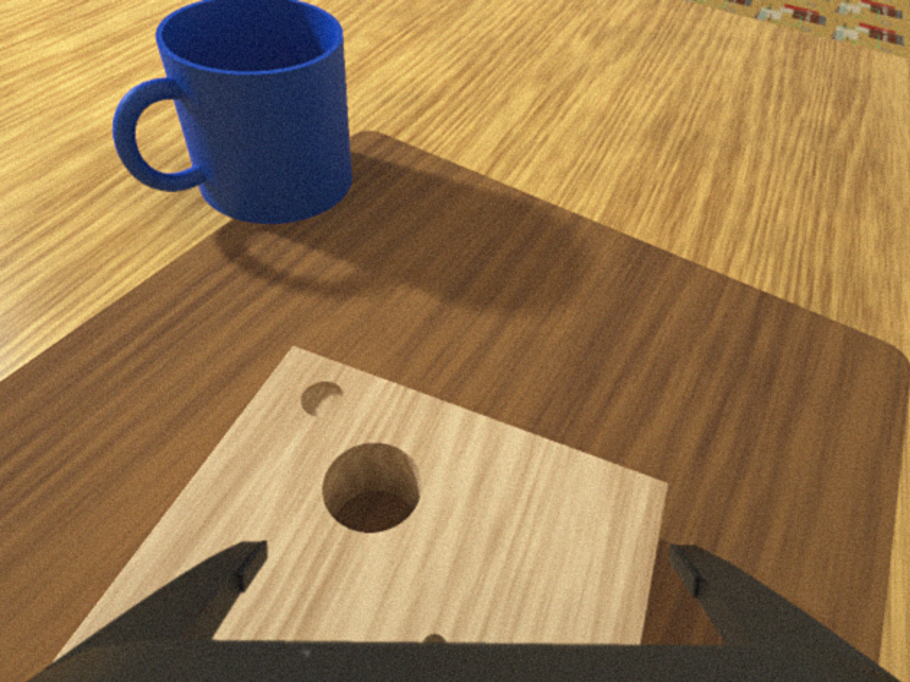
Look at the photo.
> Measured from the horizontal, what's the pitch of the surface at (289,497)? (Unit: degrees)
0
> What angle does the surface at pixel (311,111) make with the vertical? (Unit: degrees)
0
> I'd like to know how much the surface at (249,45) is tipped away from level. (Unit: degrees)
90
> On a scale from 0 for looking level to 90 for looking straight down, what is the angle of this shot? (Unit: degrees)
49
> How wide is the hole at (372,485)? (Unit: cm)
3.4
